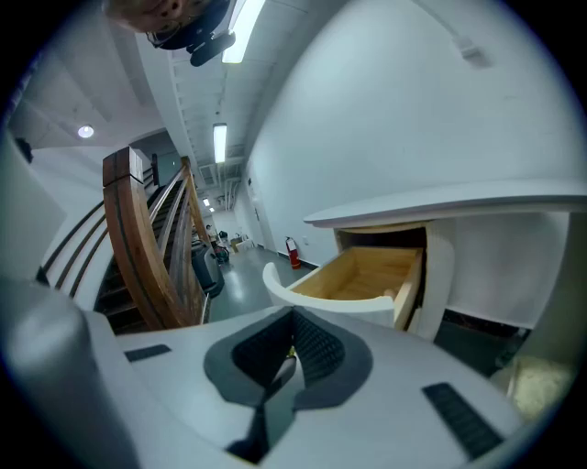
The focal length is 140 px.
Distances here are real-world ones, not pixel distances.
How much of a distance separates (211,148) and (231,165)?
79.1 cm

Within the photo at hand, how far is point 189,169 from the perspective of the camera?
194.9 cm

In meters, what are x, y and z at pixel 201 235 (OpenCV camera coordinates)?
(-1.612, -0.002, 2.114)

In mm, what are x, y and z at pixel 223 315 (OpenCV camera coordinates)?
(-765, 850, 1259)

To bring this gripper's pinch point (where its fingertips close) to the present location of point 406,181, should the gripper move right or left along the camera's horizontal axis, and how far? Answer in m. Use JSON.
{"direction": "right", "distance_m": 0.588}

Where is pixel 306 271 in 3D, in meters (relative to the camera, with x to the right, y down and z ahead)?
(0.153, 0.469, 1.780)

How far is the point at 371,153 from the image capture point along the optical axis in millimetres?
687

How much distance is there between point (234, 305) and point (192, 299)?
49.9cm

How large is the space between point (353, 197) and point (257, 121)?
2019 mm

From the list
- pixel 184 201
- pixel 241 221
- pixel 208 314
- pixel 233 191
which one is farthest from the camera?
pixel 241 221

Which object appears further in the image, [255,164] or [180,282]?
[255,164]

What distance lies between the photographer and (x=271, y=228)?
2.66 meters

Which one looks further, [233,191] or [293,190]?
[233,191]

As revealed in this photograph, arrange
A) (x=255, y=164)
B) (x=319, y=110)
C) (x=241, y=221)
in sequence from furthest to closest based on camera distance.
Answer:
1. (x=241, y=221)
2. (x=255, y=164)
3. (x=319, y=110)

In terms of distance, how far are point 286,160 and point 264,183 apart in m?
0.91

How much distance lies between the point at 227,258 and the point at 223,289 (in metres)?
1.76

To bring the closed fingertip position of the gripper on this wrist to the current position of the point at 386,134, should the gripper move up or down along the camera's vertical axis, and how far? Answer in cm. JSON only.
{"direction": "up", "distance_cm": 60.2}

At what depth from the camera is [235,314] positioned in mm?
1251

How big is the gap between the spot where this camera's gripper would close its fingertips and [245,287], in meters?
1.93

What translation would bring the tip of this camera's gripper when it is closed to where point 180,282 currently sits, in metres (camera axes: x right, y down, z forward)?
(-0.911, 0.320, 0.782)

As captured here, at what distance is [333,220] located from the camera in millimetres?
270

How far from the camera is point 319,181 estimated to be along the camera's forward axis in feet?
3.79

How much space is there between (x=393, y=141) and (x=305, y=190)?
0.91 meters

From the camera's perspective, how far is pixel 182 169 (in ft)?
5.31

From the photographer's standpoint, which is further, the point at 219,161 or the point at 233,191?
the point at 233,191

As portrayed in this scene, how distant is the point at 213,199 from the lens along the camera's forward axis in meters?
3.87

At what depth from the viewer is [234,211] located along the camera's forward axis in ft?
14.74
